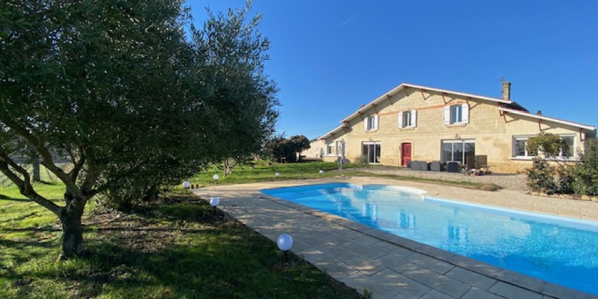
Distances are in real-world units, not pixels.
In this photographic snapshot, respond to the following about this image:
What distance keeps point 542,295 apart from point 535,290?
4.5 inches

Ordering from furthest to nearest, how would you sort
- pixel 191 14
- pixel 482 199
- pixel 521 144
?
pixel 521 144, pixel 482 199, pixel 191 14

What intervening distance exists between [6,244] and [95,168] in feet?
10.1

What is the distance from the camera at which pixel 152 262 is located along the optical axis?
4.29 meters

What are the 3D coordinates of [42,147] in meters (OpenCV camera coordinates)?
(-3.60, -0.03, 3.58)

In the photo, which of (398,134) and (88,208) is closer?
(88,208)

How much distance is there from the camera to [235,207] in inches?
336

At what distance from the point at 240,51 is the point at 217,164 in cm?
208

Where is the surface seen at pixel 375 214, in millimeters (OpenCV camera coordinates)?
(3115, 2654, 10352)

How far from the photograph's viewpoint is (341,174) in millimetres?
18797

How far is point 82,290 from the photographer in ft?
11.2

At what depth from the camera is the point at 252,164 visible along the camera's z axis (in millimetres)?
5742

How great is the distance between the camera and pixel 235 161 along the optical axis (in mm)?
4957

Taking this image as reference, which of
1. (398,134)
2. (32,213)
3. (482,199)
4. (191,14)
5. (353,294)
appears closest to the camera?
(353,294)

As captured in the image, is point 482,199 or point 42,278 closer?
point 42,278

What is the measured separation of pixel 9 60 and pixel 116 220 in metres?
5.79

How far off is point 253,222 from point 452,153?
20.9 meters

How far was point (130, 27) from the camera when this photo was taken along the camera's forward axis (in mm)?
2936

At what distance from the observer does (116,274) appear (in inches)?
153

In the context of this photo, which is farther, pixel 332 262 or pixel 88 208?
pixel 88 208

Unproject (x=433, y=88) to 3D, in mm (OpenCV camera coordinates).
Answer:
(11721, -5299, 22297)

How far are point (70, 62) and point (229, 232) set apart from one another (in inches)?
181

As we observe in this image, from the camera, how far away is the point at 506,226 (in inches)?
323
